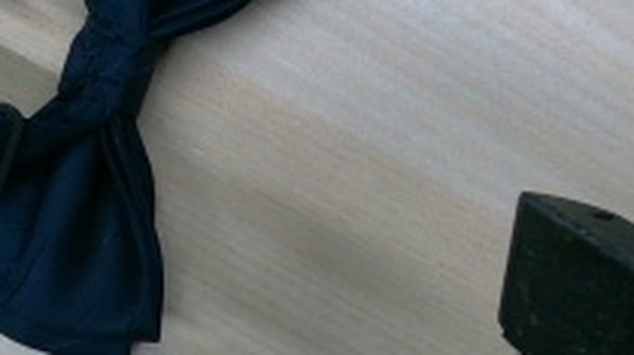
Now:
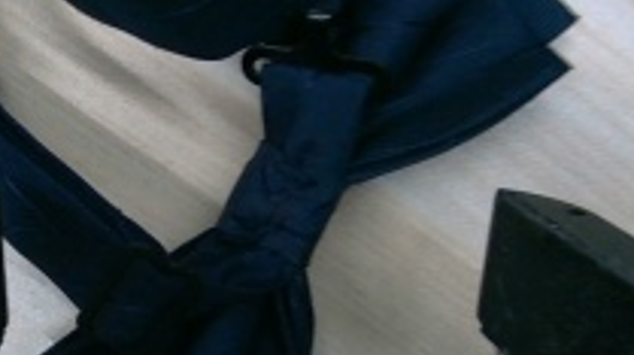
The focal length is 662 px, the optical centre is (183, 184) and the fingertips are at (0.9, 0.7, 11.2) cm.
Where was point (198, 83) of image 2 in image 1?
out of view
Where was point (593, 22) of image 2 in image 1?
out of view
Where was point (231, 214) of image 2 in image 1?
[64, 78]
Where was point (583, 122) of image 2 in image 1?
out of view
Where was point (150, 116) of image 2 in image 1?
[7, 16]
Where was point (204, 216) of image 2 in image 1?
[52, 89]
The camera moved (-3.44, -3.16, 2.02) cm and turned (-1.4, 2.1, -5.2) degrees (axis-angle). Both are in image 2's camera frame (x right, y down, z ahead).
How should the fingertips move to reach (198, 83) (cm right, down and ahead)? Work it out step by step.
Match in image 1: out of view, so can't triangulate
Estimated depth ≈ 12.2 cm
Right of the camera = (x - centre x) × depth / focal length = (198 - 183) × 12.2 / 662 = 0.3 cm
Down from the camera = (y - centre y) × depth / focal length = (83 - 184) × 12.2 / 662 = -1.9 cm
Offset = (right, down, depth) - fingertips = (0.3, -1.9, 12.2) - (0.9, 0.7, 11.2) = (-0.6, -2.6, 1.0) cm
Would the fingertips close on that exact spot? no
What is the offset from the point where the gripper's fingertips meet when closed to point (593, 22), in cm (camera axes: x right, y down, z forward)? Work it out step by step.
Match in image 1: out of view, so can't triangulate
Estimated depth ≈ 11.8 cm
Right of the camera = (x - centre x) × depth / focal length = (593 - 183) × 11.8 / 662 = 7.3 cm
Down from the camera = (y - centre y) × depth / focal length = (22 - 184) × 11.8 / 662 = -2.9 cm
Offset = (right, down, depth) - fingertips = (7.3, -2.9, 11.8) - (0.9, 0.7, 11.2) = (6.4, -3.6, 0.6) cm
Would the fingertips close on that exact spot? no
